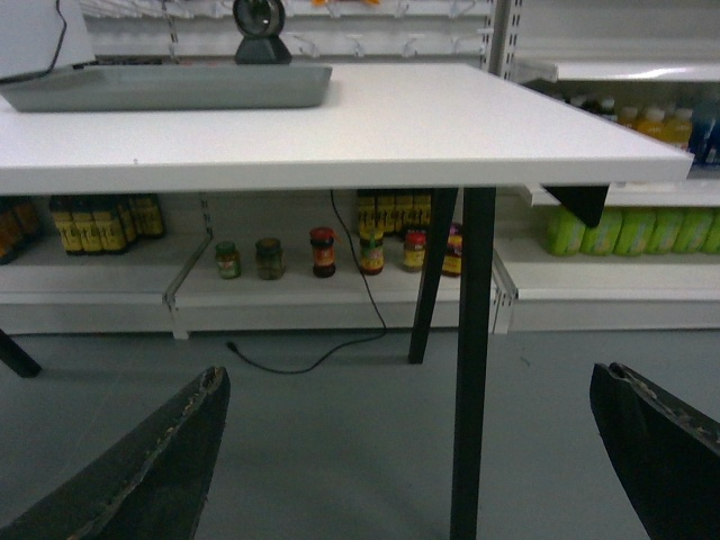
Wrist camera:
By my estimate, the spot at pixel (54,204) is 4 feet from the camera.
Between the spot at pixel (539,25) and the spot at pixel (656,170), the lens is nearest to the spot at pixel (656,170).
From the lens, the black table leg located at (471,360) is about 2 feet away.
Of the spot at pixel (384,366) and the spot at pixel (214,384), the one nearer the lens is the spot at pixel (214,384).
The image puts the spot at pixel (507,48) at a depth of 4 feet.
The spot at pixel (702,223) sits 5 feet from the camera.
